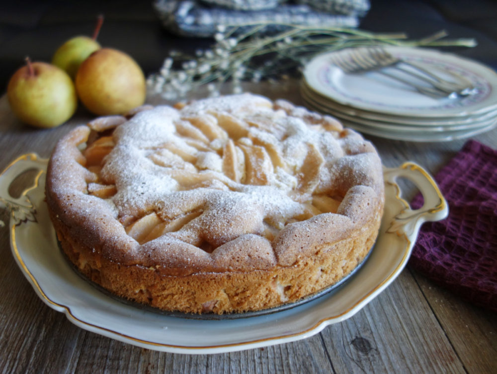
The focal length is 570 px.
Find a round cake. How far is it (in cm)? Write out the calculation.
Location: (214, 202)
Edges: (48, 205), (383, 202)
Apparent size = √((383 − 48)² + (205 − 202)²) = 335 px
Physical size ≈ 23.6 cm
Distance = focal length × physical size ÷ apparent size = 570 × 23.6 ÷ 335 = 40.2 cm
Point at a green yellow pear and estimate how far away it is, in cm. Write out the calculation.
Location: (110, 82)
Edges: (77, 71), (145, 95)
Apparent size = √((145 − 77)² + (95 − 71)²) = 72 px
Physical size ≈ 7.5 cm
Distance = focal length × physical size ÷ apparent size = 570 × 7.5 ÷ 72 = 59.4 cm
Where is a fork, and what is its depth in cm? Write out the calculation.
Location: (381, 62)
Edges: (334, 54), (473, 93)
Apparent size = √((473 − 334)² + (93 − 54)²) = 144 px
Physical size ≈ 16.2 cm
Distance = focal length × physical size ÷ apparent size = 570 × 16.2 ÷ 144 = 64.1 cm
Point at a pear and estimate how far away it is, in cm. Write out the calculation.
Location: (41, 95)
Edges: (11, 77), (73, 112)
Apparent size = √((73 − 11)² + (112 − 77)²) = 71 px
Physical size ≈ 7.3 cm
Distance = focal length × physical size ÷ apparent size = 570 × 7.3 ÷ 71 = 58.6 cm
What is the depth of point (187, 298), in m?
0.38
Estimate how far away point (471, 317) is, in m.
0.41
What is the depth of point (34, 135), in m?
0.59
